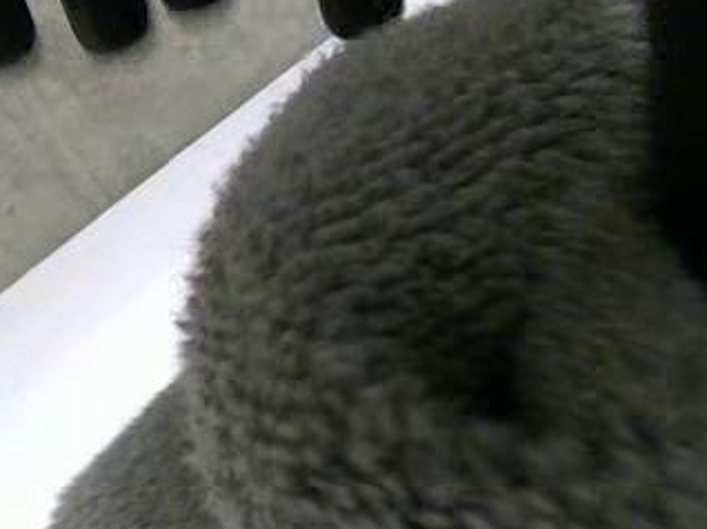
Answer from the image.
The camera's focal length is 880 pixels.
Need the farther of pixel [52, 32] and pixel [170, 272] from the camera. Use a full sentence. Comparing how far pixel [52, 32] and pixel [170, 272] are from the camera, the farther is pixel [52, 32].
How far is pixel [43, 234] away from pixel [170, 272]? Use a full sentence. The segment joining pixel [43, 234] and pixel [170, 272] has a length of 0.170 meters.
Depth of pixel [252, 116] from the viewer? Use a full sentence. The estimated depth of pixel [252, 116] from the camera is 0.578 meters.
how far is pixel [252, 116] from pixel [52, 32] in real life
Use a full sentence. Pixel [52, 32] and pixel [252, 116] are 0.140 meters apart.
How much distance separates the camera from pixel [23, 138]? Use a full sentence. In camera coordinates, pixel [23, 138] has a depth of 0.538 meters.
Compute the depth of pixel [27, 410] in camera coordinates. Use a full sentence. Pixel [27, 410] sits 0.387 meters from the camera.
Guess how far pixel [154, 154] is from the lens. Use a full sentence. Pixel [154, 154] sits 0.587 meters from the camera.
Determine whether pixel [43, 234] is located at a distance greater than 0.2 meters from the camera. yes
